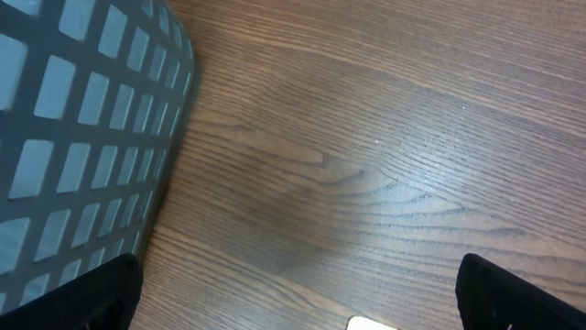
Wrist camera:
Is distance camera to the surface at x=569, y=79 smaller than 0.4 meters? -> yes
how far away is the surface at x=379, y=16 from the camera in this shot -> 0.276 meters
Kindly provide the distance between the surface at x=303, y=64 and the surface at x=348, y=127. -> 0.074 meters
